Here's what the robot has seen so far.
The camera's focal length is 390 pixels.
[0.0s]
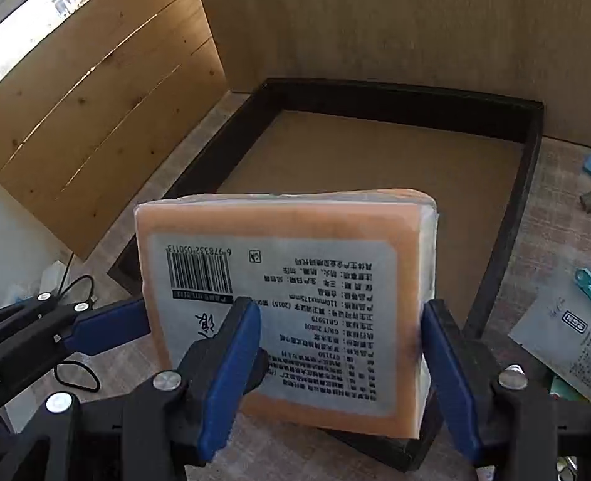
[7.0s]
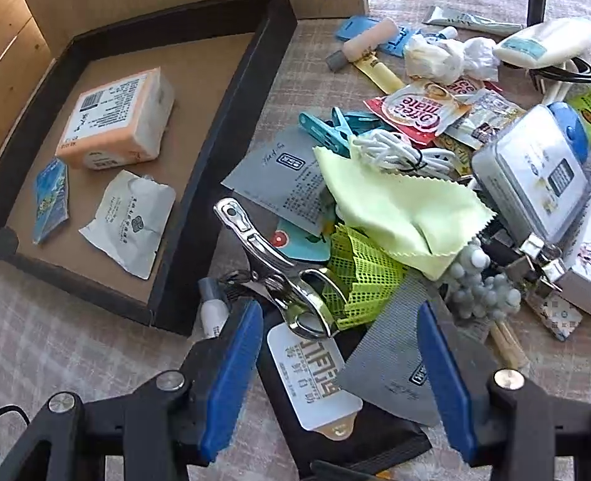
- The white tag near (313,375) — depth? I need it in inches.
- 8.7 in
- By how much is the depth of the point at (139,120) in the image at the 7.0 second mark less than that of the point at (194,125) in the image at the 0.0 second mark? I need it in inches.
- 11.1 in
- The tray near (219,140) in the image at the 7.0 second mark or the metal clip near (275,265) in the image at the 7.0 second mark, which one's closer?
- the metal clip
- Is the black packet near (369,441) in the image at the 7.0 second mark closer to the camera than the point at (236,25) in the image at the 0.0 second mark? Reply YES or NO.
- YES
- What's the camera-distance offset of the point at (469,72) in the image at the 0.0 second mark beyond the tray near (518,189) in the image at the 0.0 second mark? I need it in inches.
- 2.9 in
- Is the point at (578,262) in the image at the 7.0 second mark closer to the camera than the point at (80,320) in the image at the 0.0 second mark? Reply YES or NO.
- NO
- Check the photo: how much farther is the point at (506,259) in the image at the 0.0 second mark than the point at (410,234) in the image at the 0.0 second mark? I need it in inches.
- 6.1 in
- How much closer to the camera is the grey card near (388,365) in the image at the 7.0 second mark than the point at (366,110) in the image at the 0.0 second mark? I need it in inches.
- 9.3 in
